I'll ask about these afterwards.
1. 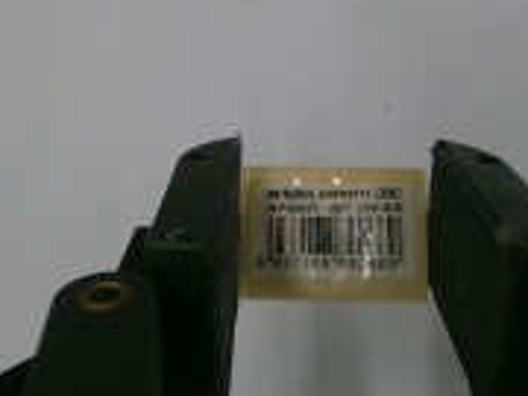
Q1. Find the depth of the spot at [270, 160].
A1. Depth: 6.8 in.

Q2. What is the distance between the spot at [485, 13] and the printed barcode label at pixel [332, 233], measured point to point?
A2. About 5.0 in apart.

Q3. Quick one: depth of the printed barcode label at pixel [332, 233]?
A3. I'd say 3.5 in.

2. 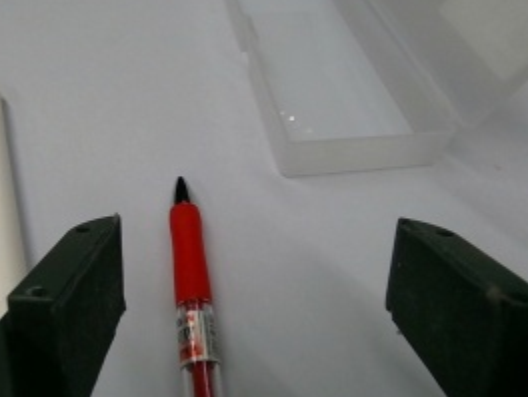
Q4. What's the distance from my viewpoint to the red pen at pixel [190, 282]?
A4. Looks like 5.6 in.

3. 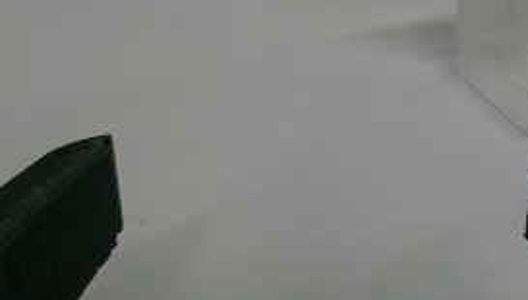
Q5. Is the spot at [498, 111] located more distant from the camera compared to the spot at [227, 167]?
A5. Yes.

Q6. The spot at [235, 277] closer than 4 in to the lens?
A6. No.

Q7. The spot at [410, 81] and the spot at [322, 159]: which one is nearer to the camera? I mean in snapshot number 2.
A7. That would be the spot at [322, 159].

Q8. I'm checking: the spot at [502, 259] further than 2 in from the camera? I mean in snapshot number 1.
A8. Yes.

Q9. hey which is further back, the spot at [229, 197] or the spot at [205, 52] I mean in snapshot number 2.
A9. Farther: the spot at [205, 52]

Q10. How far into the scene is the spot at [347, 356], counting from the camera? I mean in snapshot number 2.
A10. It's about 5.6 in away.

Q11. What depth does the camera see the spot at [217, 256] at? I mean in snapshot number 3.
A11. About 6.4 in from the camera.

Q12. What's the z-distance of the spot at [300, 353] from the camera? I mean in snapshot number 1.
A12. The depth is 6.3 in.

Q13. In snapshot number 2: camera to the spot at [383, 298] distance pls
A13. 6.2 in.

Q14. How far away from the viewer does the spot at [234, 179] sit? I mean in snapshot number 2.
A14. About 7.1 in.

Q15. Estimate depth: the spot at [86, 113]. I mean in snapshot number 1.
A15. The spot at [86, 113] sits about 7.1 in away.

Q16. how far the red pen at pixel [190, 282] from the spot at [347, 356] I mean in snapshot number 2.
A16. About 2.2 in, straight-line.

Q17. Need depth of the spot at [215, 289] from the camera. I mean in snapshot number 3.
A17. Roughly 6.0 in from the viewpoint.

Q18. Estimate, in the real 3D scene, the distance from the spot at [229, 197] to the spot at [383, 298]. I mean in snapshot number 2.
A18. Roughly 2.7 in in a straight line.

